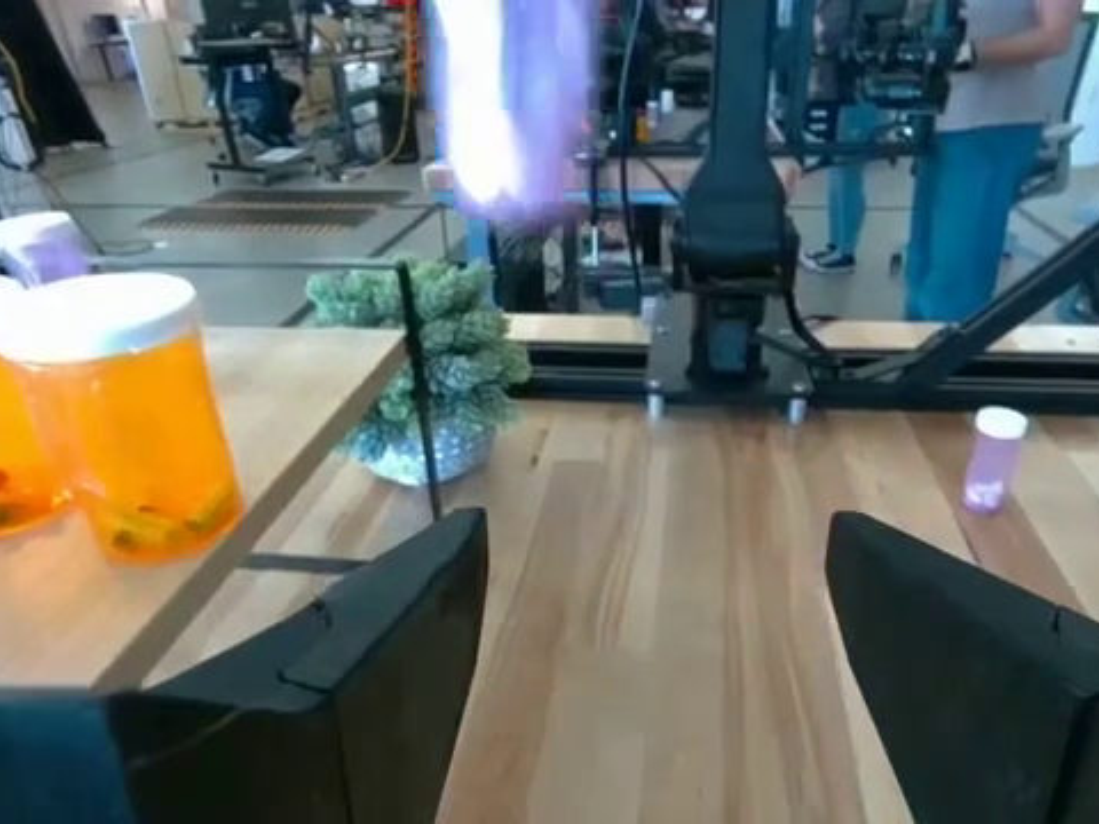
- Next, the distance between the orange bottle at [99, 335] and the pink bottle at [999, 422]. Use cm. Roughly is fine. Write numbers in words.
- Forty-four centimetres
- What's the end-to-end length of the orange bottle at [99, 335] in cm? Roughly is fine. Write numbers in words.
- Eight centimetres
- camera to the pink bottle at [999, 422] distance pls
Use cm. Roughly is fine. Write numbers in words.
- Forty-three centimetres
